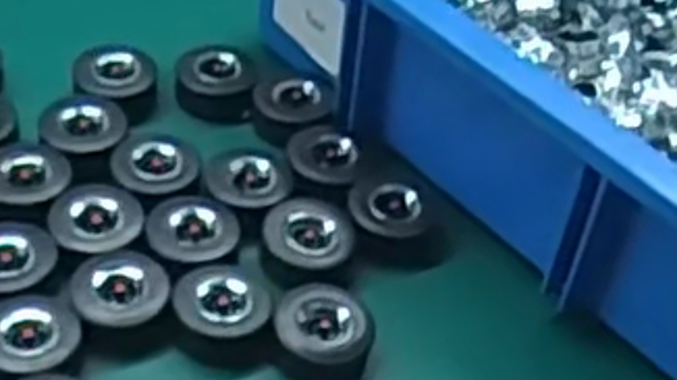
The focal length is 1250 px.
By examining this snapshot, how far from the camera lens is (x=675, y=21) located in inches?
21.56

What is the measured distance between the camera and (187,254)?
0.48m

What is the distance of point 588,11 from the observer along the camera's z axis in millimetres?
540

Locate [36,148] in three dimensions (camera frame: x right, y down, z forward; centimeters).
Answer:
(-12.4, -1.7, 50.7)

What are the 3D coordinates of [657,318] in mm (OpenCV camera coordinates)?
(117, 47, 460)

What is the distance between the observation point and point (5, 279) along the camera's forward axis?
1.494ft

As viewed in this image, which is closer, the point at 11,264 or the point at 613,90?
the point at 11,264

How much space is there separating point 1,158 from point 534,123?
0.697ft

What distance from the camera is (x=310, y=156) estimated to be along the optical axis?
0.53m

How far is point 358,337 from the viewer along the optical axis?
1.481ft

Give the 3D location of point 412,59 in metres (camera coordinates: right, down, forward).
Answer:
(0.029, -0.052, 0.499)

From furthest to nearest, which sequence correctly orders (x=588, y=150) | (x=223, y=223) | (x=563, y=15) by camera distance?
(x=563, y=15) → (x=223, y=223) → (x=588, y=150)

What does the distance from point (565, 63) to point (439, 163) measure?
67 mm

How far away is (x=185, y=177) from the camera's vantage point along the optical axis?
0.51 metres

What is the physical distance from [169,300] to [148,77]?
0.13 meters

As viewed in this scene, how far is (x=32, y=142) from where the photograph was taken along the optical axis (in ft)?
1.68

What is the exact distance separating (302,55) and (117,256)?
0.469ft

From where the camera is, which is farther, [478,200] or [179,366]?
[478,200]

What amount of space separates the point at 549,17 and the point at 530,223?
4.02 inches

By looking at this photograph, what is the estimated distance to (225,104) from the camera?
0.56 m

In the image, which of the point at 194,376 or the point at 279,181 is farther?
the point at 279,181

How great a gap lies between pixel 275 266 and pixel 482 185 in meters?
0.09

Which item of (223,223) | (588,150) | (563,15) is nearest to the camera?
(588,150)
